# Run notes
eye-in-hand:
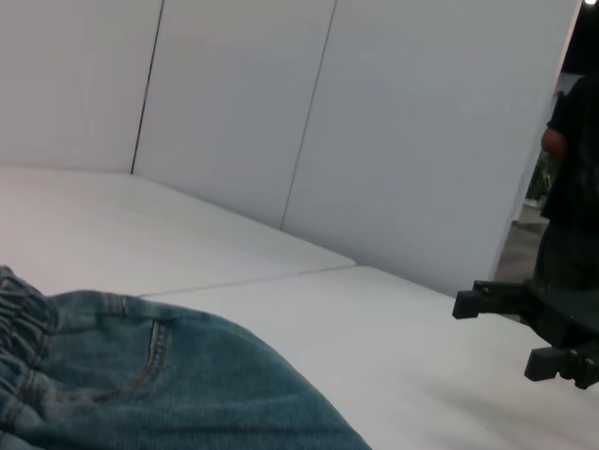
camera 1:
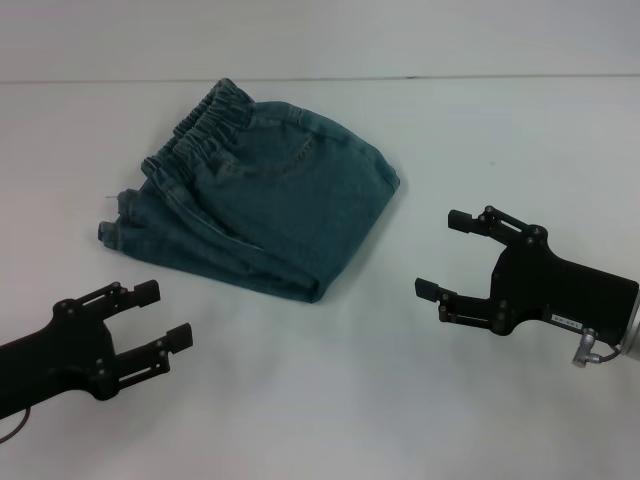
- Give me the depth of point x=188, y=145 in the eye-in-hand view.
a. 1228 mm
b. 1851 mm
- a. 1228 mm
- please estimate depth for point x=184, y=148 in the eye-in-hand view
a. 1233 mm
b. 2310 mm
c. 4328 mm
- a. 1233 mm
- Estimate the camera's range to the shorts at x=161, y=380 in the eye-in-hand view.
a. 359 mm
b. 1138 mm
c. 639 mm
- a. 359 mm
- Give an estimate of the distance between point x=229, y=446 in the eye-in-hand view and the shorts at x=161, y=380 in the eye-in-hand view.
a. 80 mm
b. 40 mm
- a. 80 mm
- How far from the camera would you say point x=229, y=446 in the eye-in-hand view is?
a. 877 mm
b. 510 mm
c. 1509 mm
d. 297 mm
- d. 297 mm
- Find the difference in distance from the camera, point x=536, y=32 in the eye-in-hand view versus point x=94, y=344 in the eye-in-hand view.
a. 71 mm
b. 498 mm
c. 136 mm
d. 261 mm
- b. 498 mm
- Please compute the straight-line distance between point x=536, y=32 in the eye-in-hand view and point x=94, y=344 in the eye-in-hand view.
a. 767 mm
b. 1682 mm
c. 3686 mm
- a. 767 mm
